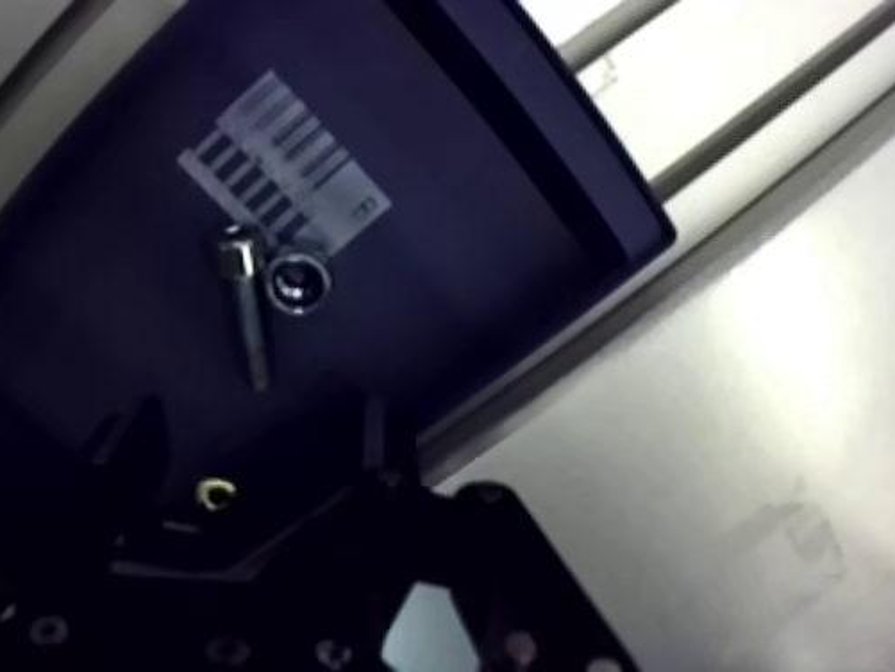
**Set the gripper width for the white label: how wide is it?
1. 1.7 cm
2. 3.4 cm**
2

